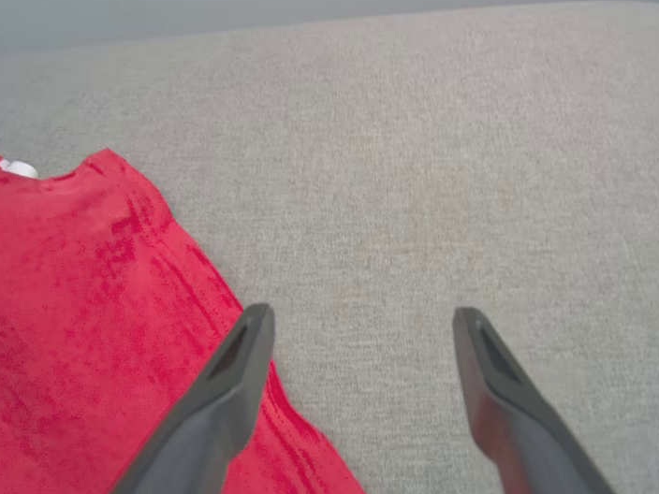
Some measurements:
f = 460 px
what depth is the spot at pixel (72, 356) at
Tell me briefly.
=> Somewhere near 189 mm.
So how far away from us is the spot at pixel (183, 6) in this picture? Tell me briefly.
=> Around 623 mm.
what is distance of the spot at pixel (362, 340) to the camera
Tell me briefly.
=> I'd say 193 mm.
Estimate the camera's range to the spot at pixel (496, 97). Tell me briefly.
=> That's 290 mm.
